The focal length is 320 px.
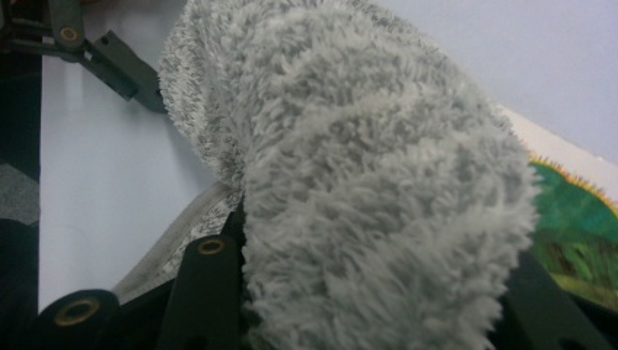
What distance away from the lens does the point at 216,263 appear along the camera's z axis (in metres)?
0.07

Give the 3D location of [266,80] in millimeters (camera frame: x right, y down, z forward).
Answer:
(-10, -23, 77)

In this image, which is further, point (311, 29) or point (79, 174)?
point (79, 174)

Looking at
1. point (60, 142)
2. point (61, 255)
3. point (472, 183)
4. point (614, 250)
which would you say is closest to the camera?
point (472, 183)

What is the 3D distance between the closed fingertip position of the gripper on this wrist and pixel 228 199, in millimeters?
38

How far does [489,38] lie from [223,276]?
0.18 metres

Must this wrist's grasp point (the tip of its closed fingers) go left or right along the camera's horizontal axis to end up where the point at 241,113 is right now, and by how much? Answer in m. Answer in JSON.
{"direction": "left", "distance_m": 0.026}

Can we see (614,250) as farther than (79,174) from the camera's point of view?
No

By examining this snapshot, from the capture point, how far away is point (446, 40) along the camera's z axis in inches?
6.88

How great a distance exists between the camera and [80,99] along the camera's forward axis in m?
0.17

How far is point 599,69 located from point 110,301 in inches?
8.81

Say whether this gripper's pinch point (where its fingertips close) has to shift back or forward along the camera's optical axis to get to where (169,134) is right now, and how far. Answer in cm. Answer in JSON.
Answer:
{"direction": "forward", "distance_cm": 4.4}

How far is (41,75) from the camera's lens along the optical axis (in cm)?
18.3

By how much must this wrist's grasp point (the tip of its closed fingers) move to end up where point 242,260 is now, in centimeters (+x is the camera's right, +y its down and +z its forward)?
(-2.5, 1.2, -3.5)

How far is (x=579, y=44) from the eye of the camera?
166 mm

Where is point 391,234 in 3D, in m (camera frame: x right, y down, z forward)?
(0.015, 0.011, 0.058)

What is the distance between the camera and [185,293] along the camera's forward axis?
0.06 meters

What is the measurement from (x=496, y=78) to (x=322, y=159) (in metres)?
0.14

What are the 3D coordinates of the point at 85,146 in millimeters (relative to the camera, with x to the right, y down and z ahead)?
(-111, -15, 156)

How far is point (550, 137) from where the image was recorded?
0.13m

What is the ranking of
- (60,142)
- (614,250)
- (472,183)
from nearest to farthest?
1. (472,183)
2. (614,250)
3. (60,142)

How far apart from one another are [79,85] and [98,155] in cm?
5.2

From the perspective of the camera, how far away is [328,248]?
0.06m

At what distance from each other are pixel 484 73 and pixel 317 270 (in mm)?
151

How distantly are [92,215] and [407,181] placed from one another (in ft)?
0.46

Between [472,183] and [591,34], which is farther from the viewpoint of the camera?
[591,34]

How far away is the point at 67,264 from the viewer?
0.13 meters
